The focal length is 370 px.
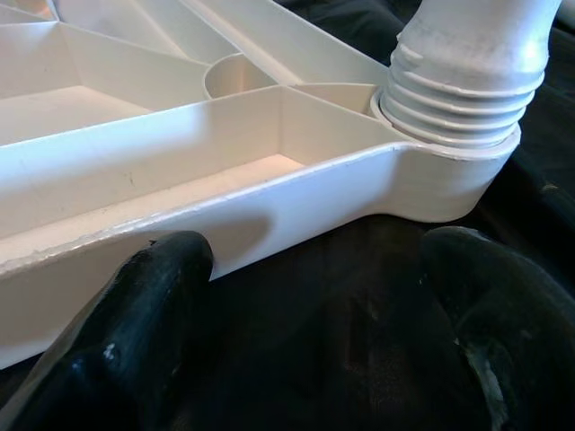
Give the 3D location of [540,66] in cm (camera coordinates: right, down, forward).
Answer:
(8.1, -4.6, 11.6)

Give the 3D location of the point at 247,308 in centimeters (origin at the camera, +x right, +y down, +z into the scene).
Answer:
(-1.4, 3.4, 12.1)

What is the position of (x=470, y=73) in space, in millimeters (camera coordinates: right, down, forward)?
(58, -43, 115)

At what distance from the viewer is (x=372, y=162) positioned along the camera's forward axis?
0.121 meters

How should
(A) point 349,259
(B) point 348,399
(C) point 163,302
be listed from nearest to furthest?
1. (C) point 163,302
2. (B) point 348,399
3. (A) point 349,259

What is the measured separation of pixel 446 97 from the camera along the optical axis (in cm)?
12.1

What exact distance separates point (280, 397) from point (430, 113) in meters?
0.104

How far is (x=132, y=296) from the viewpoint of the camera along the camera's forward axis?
0.211 ft

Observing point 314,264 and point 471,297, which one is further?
point 314,264

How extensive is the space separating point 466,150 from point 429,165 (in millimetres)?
13

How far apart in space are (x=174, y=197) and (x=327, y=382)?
0.098m

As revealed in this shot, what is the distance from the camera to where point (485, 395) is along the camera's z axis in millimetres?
74

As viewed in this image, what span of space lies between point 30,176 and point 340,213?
11.2cm

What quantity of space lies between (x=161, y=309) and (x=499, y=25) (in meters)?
0.124

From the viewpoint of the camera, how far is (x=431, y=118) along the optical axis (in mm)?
126

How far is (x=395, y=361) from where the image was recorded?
108mm

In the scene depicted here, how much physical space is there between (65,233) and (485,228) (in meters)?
0.168

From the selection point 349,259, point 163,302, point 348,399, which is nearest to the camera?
point 163,302

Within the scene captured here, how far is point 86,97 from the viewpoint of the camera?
0.213 meters

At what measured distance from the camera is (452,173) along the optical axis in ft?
0.430

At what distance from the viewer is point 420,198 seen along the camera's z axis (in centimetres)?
14.4

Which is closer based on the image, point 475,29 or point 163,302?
point 163,302
